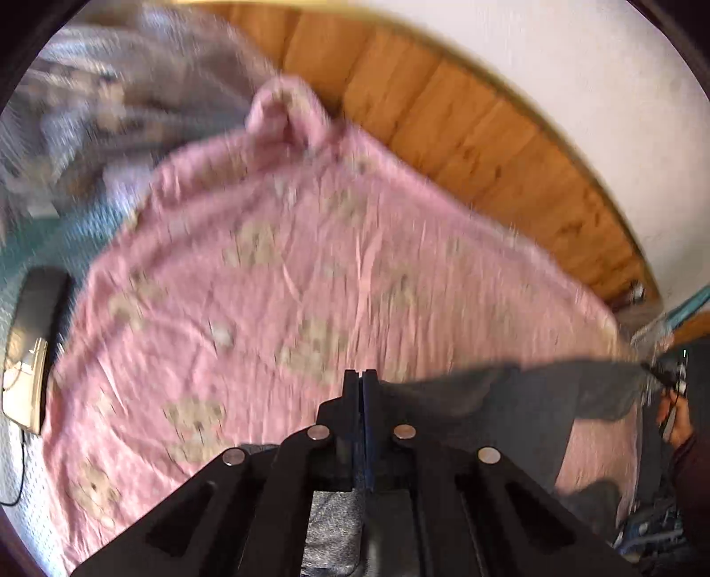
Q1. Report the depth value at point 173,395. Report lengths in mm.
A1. 174

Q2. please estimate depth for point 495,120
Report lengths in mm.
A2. 276

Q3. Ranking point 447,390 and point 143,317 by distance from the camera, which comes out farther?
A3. point 447,390

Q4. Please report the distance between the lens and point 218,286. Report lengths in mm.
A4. 225

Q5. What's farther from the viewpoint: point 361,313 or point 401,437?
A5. point 361,313

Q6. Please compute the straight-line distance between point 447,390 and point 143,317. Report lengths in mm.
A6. 303

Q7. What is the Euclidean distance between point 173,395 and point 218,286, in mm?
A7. 104

